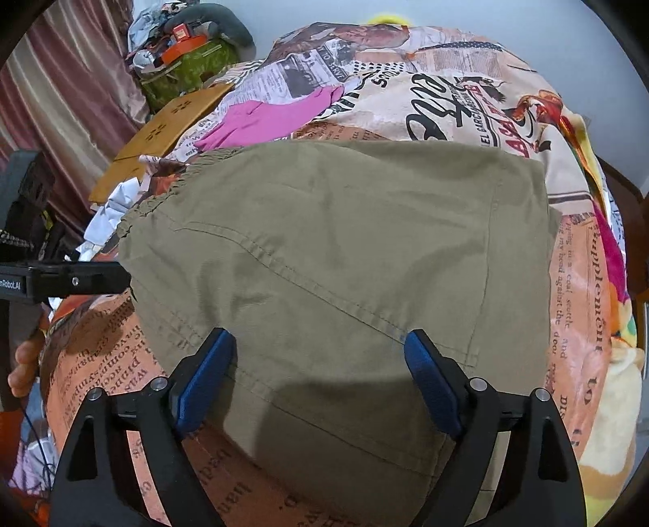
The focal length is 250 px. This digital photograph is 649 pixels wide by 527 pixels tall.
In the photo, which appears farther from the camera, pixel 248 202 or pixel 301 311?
pixel 248 202

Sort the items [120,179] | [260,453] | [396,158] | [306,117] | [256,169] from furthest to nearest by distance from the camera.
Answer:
1. [120,179]
2. [306,117]
3. [396,158]
4. [256,169]
5. [260,453]

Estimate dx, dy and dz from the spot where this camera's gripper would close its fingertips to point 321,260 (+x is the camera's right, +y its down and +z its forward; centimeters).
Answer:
(0.1, -4.1, 0.7)

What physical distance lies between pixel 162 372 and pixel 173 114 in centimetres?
81.9

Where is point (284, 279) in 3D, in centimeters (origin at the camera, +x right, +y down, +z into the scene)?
(-1.7, 0.6, 13.0)

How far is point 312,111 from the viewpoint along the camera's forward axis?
0.32m

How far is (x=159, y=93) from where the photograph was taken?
1.08 m

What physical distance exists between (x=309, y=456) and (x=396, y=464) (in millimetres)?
37

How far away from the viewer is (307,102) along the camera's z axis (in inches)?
13.63

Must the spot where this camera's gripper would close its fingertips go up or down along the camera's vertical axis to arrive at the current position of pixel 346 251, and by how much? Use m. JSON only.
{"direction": "up", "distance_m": 0.046}

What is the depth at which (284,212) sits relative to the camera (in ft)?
0.51

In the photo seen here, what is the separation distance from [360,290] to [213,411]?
9.2 cm

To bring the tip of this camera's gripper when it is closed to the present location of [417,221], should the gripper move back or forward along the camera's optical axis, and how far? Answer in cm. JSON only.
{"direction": "forward", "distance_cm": 2.7}

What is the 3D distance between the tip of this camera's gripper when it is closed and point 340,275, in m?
0.04

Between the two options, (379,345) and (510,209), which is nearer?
(379,345)

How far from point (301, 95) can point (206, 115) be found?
31.0 cm

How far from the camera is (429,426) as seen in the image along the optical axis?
0.280 ft

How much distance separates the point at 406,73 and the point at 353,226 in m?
0.32

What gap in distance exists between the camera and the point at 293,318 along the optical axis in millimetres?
118

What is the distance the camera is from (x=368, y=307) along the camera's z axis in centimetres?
12.1

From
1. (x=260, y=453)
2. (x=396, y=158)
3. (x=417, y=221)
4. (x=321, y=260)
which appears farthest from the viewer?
(x=396, y=158)

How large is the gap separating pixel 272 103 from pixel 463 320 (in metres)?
0.50

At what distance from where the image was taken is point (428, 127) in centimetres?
22.2

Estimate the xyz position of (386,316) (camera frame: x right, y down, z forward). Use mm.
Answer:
(34, 23, 118)

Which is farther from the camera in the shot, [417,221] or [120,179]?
[120,179]

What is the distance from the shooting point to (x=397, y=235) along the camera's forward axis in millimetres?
148

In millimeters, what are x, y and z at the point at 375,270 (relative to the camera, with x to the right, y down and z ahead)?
(31, 1, 132)
